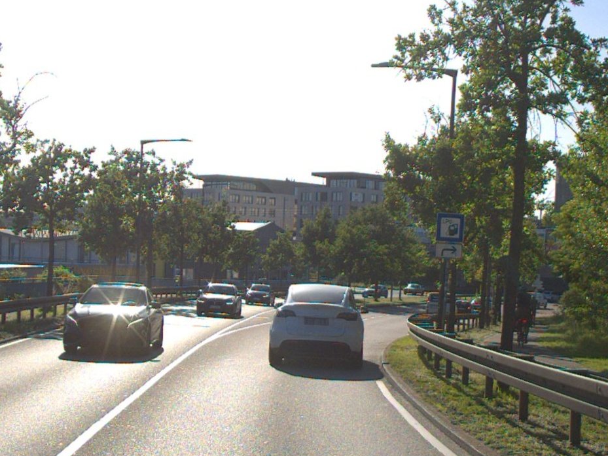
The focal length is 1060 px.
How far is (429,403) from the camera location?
45.6 ft

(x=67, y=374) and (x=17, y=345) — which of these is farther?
(x=17, y=345)

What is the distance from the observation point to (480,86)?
49.1 feet

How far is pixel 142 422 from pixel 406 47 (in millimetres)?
6051

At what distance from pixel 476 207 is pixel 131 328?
9.99 metres

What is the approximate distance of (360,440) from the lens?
10865 mm

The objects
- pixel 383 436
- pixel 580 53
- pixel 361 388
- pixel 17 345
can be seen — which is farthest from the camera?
pixel 17 345

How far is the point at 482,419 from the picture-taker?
12085mm

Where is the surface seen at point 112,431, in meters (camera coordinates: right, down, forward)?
(-2.01, 2.03, 10.96)

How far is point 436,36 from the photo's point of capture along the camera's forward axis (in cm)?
1439

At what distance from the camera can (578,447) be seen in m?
9.99

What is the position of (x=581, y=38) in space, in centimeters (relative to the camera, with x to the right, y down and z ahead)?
(352, -228, 1364)

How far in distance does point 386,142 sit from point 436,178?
1.89 meters

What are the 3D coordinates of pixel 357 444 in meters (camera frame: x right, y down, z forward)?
(0.54, 2.07, 10.53)

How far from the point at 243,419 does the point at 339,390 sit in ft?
13.3

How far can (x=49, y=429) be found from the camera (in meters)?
11.0

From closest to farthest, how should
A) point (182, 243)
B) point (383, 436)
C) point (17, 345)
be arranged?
point (383, 436) → point (17, 345) → point (182, 243)

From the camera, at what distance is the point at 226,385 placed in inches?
655

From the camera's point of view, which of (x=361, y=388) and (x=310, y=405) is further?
(x=361, y=388)

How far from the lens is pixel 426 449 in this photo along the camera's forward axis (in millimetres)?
10423

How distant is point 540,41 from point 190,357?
11120 mm

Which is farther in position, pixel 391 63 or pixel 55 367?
pixel 55 367

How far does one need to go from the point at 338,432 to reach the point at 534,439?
7.13 feet
